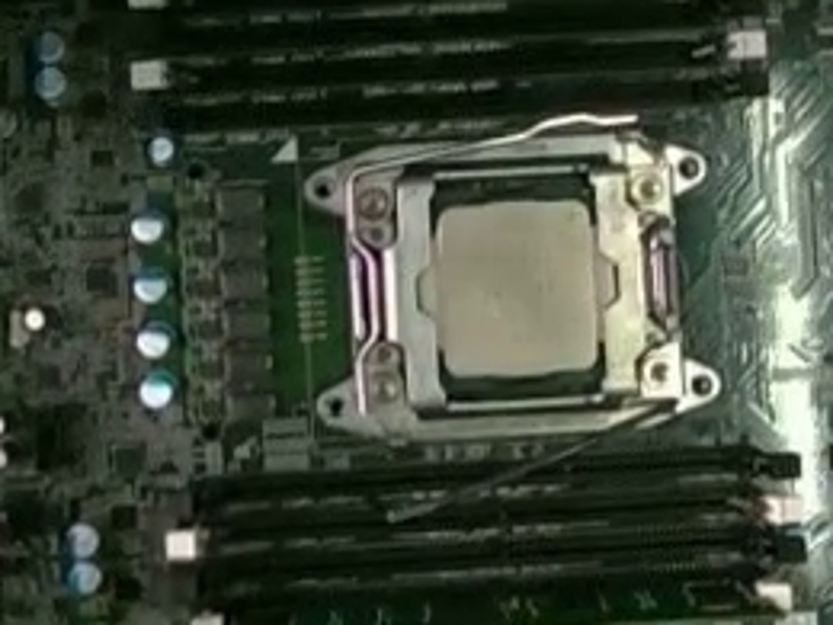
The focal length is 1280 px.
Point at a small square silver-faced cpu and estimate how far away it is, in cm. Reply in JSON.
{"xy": [514, 267], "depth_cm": 31.9}
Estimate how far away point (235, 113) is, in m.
0.325
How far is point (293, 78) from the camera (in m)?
0.326
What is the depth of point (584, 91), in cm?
32.7
